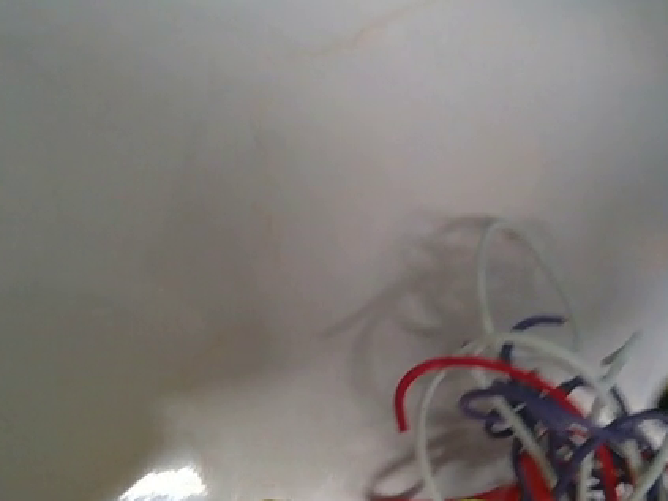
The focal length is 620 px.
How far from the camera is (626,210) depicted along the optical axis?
0.19 m

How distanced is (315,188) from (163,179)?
28 mm

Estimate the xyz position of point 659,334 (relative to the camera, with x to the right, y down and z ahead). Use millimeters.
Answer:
(120, 31, 221)

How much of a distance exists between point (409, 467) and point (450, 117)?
78 mm

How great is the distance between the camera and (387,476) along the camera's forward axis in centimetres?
13.5

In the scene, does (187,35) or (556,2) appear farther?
(556,2)

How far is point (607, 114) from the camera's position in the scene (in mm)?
172

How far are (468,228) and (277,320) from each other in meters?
0.05

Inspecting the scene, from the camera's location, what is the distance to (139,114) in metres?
0.09

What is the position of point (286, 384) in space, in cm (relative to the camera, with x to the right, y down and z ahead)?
(-0.9, 2.5, 11.3)

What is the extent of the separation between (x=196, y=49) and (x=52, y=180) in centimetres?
2.8

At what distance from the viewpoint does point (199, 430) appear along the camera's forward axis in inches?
4.04

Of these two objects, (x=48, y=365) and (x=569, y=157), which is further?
(x=569, y=157)

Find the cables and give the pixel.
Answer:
[534, 443]

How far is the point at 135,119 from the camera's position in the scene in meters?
0.09

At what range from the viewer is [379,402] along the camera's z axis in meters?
0.13

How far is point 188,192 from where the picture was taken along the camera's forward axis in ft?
0.32

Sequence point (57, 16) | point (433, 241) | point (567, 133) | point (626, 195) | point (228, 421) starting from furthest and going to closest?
point (626, 195), point (567, 133), point (433, 241), point (228, 421), point (57, 16)
